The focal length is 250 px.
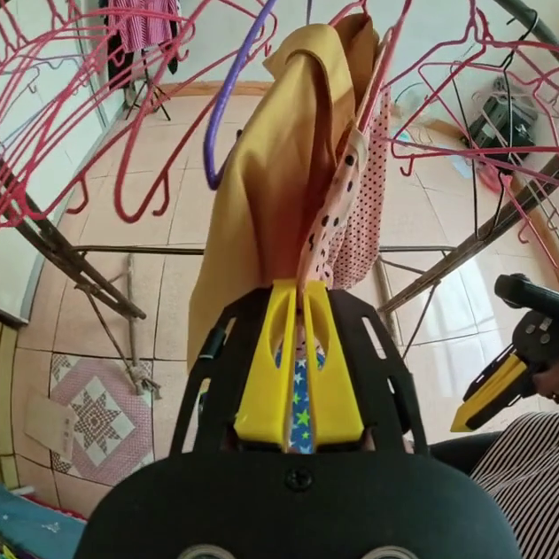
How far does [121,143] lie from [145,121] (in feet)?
1.077

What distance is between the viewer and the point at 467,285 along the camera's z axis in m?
1.609

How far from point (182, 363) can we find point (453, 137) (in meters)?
3.916

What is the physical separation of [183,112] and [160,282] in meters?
1.744

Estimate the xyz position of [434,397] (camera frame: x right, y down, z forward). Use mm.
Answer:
(968, 736, 1264)

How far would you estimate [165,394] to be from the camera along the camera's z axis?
1.104 meters

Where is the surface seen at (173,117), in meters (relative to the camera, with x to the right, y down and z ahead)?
(-1.012, -1.513, 1.951)

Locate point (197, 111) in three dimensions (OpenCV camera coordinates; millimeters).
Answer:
(-801, -1592, 2004)

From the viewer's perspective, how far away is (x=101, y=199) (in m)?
1.529

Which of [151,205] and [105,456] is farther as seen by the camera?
[151,205]

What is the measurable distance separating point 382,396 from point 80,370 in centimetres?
162.0

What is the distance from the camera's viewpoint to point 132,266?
4.372ft

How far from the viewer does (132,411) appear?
105.0cm

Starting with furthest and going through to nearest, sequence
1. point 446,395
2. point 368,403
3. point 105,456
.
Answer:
point 446,395 > point 105,456 > point 368,403

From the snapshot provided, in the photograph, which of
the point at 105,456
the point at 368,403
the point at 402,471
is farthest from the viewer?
the point at 105,456

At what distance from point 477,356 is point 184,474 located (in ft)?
6.704

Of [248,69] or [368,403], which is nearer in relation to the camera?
[368,403]

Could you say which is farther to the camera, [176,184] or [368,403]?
[176,184]

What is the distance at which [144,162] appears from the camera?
1.677 m

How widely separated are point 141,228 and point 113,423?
1.144 m

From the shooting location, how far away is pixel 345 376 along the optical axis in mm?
73

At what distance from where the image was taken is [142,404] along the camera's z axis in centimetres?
107.1

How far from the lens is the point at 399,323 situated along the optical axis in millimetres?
1433
